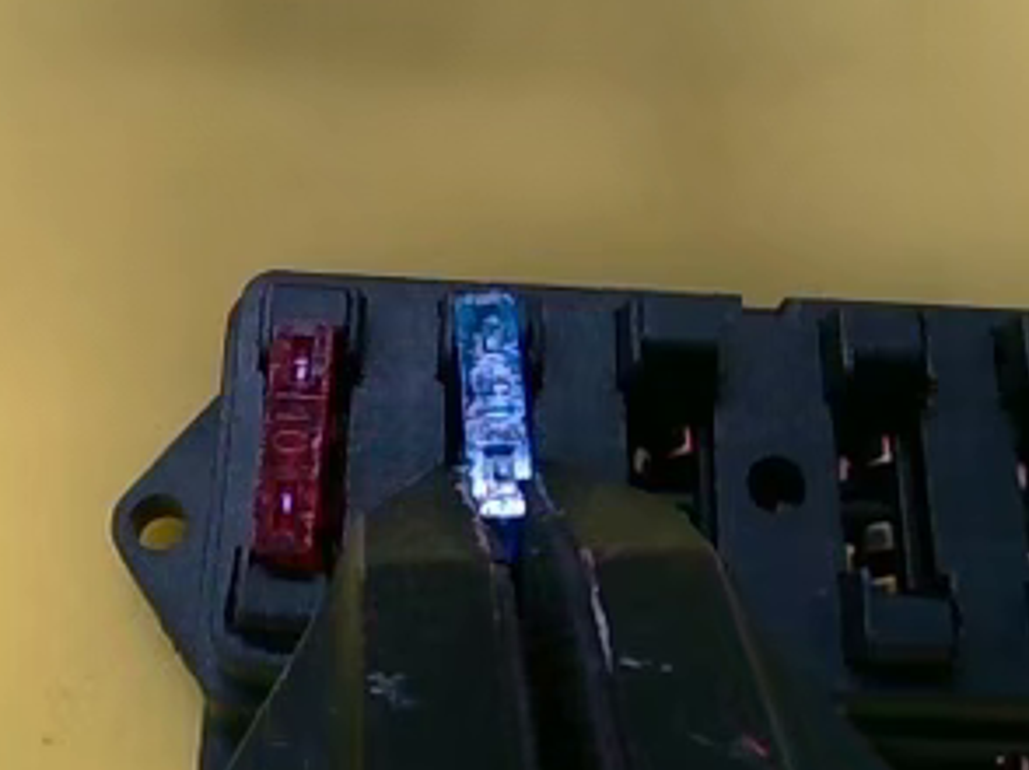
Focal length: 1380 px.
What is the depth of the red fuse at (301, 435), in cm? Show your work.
True span ≈ 2.0 cm
Endpoints: (290, 576), (311, 328)
Apparent span = √((311 − 290)² + (576 − 328)²) = 249 px
Depth = focal length × true span / apparent span = 1380 × 2.0 / 249 = 11.1 cm
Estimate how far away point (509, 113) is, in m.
0.151
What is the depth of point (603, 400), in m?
0.117
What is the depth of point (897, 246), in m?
0.147
